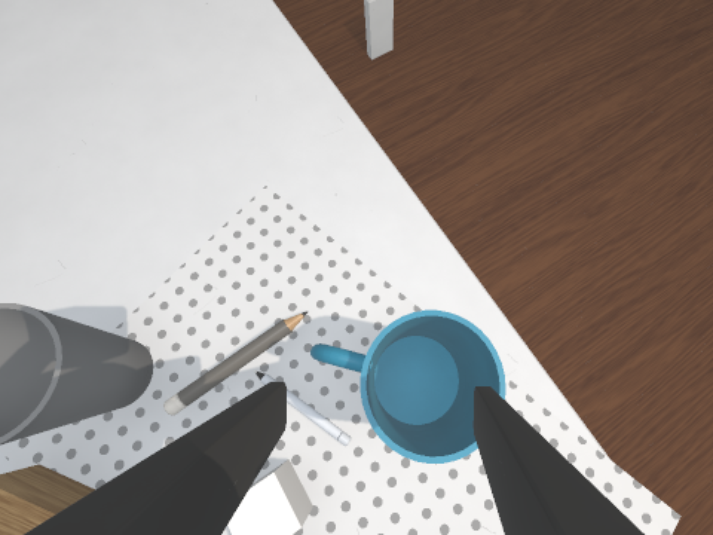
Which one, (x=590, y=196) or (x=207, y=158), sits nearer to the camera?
(x=207, y=158)

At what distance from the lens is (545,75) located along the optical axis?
1.336 metres

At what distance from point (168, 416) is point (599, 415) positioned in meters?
1.158

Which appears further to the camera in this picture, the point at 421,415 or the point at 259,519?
the point at 421,415

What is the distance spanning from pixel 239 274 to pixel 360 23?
1538mm

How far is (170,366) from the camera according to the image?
0.983ft

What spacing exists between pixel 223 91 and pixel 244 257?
176 millimetres

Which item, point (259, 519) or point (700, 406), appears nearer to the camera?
point (259, 519)

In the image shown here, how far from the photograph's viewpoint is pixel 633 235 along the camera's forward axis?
1.123 m

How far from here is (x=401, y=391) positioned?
273 mm

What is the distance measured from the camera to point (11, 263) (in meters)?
0.337

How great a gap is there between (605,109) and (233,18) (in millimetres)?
1444

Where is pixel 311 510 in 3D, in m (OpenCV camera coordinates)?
(-0.030, 0.173, 0.261)

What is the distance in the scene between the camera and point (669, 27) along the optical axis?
1.357 meters

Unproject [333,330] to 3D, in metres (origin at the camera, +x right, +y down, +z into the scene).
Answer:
(-0.016, 0.051, 0.295)

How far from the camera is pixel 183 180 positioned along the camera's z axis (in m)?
0.347

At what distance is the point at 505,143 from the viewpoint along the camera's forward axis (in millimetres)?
1264
